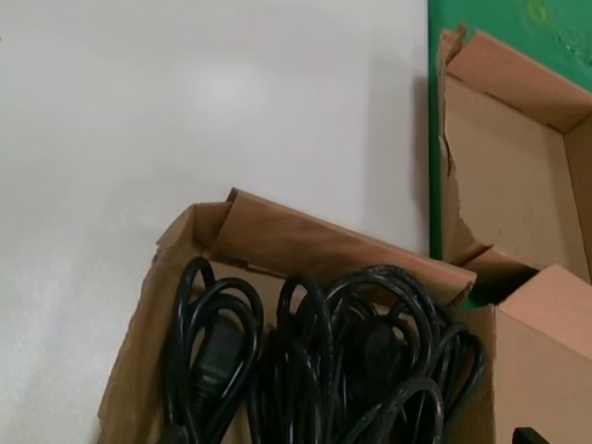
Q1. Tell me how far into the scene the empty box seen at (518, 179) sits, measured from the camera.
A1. 18.1 in

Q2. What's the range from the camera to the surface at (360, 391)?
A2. 10.2 in

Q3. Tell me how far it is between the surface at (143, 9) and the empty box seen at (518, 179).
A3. 14.7 in

